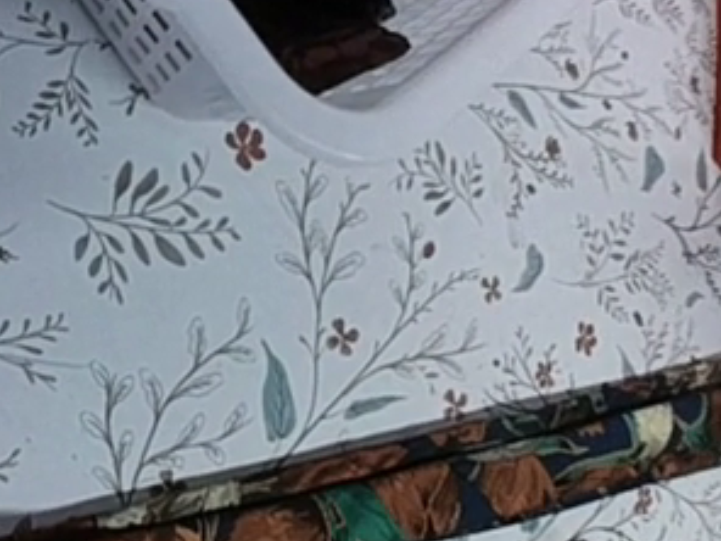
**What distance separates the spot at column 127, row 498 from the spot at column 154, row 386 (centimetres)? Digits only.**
3.8

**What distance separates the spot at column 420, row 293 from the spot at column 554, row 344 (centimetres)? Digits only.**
8.5

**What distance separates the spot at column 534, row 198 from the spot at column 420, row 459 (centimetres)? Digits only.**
14.1

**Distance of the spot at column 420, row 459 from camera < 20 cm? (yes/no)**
No.

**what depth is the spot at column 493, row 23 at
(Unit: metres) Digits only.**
0.232

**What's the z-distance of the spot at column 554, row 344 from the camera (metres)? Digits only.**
0.382

